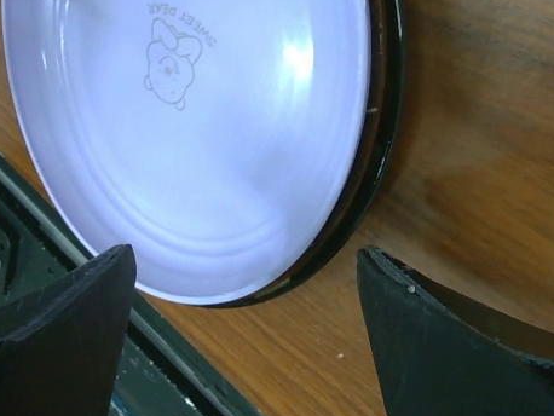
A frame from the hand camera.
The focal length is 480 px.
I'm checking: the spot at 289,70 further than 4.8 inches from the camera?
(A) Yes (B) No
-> A
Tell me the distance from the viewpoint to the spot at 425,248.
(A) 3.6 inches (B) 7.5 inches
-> B
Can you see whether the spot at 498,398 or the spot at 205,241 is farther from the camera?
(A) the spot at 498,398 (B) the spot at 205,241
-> B
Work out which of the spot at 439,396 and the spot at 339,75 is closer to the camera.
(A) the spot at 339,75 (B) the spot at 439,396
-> B
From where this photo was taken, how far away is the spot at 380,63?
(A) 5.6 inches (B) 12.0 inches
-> A
